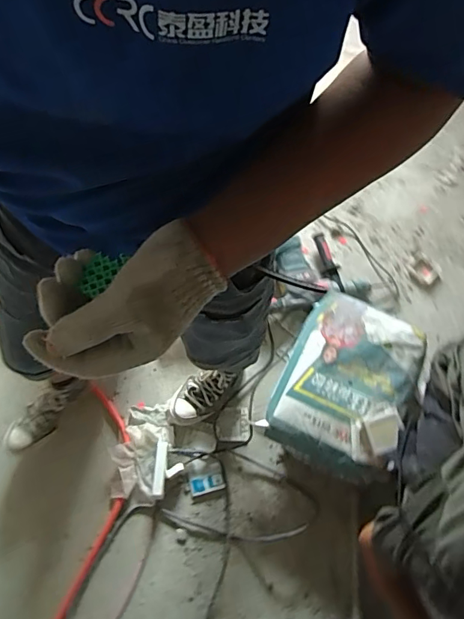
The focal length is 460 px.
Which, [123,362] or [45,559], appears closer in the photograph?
[123,362]

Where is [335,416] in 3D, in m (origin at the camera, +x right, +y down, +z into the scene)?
(0.249, 0.256, 1.131)

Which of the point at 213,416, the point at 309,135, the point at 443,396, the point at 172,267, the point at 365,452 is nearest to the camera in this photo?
the point at 172,267

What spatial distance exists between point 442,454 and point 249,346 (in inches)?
16.73

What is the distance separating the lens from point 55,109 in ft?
0.902

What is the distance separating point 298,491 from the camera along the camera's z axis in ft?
4.066

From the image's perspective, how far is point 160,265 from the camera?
30.3cm

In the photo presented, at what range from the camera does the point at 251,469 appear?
125.6 cm

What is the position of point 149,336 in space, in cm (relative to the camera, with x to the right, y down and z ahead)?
(-5.6, 1.8, 31.4)

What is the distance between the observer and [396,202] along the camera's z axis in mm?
1689

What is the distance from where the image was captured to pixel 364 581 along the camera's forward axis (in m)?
1.204

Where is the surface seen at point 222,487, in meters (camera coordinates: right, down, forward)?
(-0.025, 0.462, 1.235)

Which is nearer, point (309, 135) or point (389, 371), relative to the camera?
point (309, 135)

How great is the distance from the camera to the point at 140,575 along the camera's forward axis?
1.148 meters

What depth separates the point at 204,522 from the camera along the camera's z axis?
1.206 metres

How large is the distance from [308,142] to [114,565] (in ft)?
3.765

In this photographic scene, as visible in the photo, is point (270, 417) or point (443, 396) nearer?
point (443, 396)

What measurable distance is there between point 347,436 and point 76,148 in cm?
97.9

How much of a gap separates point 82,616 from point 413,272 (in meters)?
1.334

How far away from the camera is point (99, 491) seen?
1.201 meters

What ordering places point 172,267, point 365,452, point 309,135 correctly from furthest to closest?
point 365,452, point 309,135, point 172,267

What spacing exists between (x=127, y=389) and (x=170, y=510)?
338 mm

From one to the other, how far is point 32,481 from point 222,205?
1134mm
